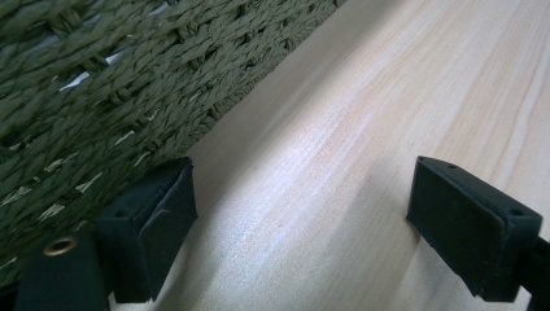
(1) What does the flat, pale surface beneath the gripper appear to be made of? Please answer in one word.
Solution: Wood
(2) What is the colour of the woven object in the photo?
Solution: Dark green
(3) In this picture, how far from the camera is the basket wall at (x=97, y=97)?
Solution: 7.3 centimeters
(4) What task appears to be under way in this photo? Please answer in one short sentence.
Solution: The open gripper is positioned beside a woven object, although the exact task is not clear.
